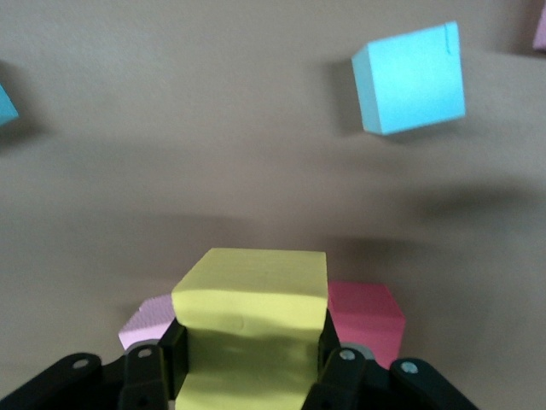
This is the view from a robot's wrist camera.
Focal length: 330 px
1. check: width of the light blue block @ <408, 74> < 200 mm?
Yes.
